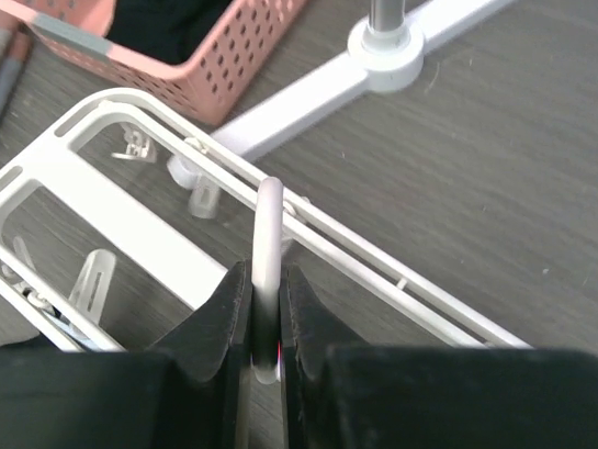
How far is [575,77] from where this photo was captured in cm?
35.0

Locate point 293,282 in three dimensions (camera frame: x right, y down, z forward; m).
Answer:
(-0.002, 0.015, 0.123)

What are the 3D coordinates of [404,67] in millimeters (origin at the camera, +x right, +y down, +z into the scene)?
(76, -114, 346)

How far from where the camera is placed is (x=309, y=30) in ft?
1.307

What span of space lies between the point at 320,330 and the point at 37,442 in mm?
65

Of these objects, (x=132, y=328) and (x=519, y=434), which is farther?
(x=132, y=328)

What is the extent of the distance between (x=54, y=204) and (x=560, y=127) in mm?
385

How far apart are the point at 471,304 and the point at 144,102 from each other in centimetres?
23.6

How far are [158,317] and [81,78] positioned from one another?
236 mm

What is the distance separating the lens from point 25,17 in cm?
33.5

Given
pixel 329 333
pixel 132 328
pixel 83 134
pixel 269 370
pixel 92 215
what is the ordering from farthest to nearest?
1. pixel 132 328
2. pixel 83 134
3. pixel 92 215
4. pixel 269 370
5. pixel 329 333

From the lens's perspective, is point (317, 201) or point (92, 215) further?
point (317, 201)

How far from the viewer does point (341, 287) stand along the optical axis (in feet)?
1.048

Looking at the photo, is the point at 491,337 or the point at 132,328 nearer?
the point at 491,337

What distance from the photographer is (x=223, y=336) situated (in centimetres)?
8.8

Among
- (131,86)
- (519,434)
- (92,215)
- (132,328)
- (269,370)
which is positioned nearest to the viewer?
(519,434)

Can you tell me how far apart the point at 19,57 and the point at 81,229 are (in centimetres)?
19.3

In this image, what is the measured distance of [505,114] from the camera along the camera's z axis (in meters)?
0.347

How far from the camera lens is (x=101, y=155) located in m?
0.381

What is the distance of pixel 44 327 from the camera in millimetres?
228

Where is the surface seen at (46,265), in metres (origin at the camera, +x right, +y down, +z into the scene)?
(-0.194, 0.031, 0.354)

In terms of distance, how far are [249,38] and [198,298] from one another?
21.1cm

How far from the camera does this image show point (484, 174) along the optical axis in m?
0.334
